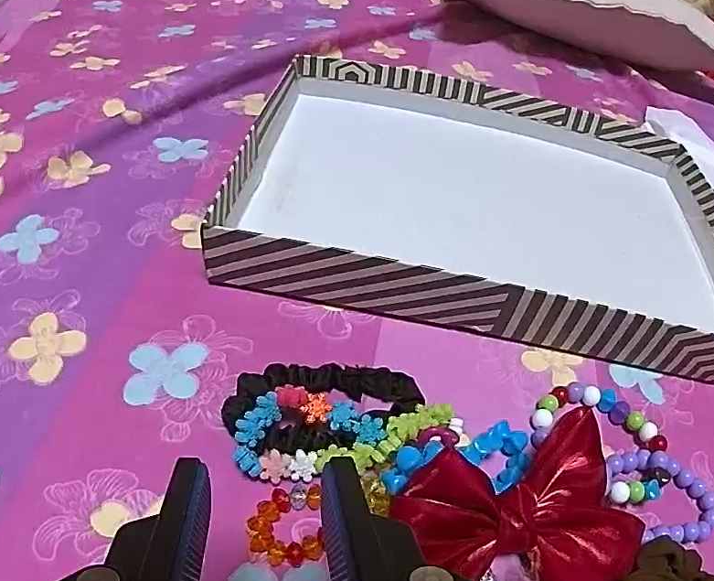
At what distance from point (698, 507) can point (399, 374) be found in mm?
166

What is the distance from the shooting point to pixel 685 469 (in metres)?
0.230

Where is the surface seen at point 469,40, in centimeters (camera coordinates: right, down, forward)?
(13.5, -28.3, 59.0)

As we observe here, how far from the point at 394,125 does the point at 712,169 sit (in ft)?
0.996

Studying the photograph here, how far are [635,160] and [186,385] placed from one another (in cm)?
40.0

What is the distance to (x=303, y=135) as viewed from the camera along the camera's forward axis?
0.392 meters

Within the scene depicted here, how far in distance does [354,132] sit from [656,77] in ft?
1.590

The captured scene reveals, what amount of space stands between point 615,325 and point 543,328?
38mm

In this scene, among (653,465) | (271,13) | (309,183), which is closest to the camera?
(653,465)

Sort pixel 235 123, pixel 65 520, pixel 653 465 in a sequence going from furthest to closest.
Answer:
pixel 235 123
pixel 653 465
pixel 65 520

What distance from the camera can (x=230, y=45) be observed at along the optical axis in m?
0.518

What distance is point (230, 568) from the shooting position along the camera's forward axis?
184mm

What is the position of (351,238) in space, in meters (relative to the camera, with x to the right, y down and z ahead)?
(-0.003, -0.029, 0.318)

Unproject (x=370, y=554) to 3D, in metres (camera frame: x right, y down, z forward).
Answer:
(0.003, 0.042, 0.085)

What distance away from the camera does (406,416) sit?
223mm

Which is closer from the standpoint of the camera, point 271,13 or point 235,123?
point 235,123

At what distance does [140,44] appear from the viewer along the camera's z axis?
51.4cm

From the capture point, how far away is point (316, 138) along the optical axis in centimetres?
39.2

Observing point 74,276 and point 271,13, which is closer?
point 74,276

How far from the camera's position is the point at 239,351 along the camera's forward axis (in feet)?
0.837

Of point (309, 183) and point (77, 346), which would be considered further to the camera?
point (309, 183)

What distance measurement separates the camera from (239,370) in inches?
9.78

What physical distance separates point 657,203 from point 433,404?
0.297 metres
